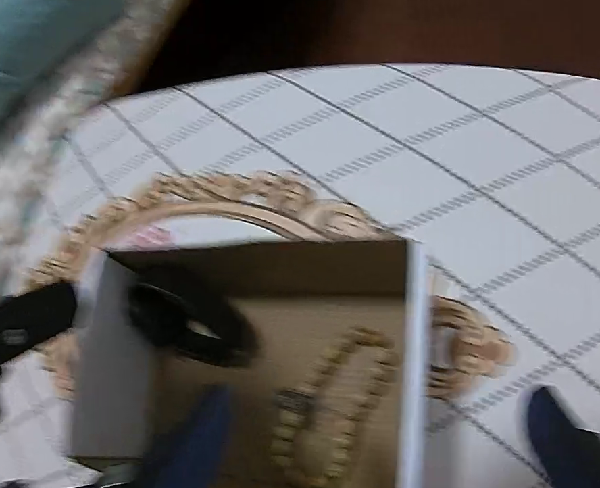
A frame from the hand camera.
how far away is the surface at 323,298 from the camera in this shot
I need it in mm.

I'd say 241 millimetres.

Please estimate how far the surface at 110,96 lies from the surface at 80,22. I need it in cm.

11.8 centimetres or so.

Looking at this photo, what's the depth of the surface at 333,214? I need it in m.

Roughly 0.266 metres from the viewpoint.

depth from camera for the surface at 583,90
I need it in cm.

The surface at 583,90 sits about 25.0 centimetres away.

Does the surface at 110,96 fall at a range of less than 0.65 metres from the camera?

yes

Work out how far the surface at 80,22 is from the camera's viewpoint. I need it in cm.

It's about 44.1 centimetres away.

